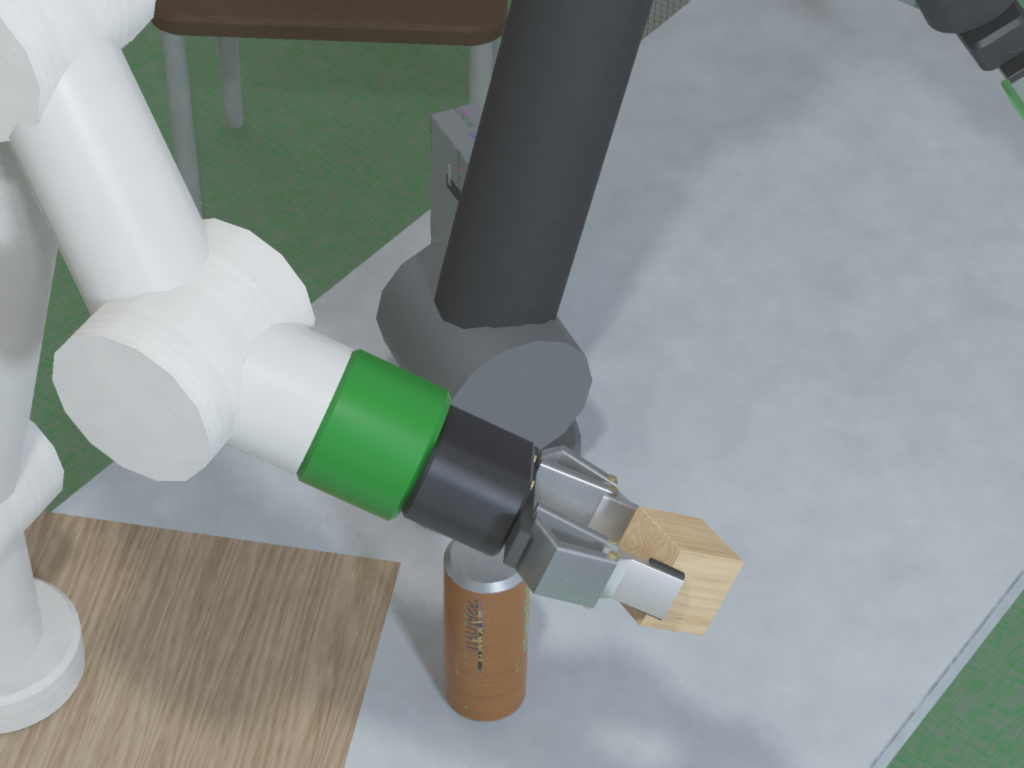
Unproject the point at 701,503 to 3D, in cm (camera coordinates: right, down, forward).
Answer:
(13.3, 8.4, 152.1)

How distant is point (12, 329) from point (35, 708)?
0.330 m

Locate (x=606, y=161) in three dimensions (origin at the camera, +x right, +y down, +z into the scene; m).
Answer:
(0.078, -0.185, 1.799)

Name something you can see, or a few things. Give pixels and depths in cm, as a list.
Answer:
- can (484, 634): 131.5 cm

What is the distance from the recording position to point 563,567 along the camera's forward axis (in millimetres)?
960

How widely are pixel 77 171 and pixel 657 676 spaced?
0.602 metres

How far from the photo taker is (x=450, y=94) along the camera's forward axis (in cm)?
329.4

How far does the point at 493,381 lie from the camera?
139.6 centimetres

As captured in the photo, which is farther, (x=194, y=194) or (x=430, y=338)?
(x=194, y=194)

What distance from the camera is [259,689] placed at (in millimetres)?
1395

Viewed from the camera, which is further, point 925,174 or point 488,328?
point 925,174

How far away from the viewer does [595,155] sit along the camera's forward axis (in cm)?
133.1

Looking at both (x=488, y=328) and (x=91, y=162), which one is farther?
(x=488, y=328)

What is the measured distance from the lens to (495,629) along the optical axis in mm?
1312

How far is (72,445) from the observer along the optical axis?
107.99 inches

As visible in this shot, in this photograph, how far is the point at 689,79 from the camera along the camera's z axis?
74.18 inches

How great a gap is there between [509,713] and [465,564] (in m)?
0.131

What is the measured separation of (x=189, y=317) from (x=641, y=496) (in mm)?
620
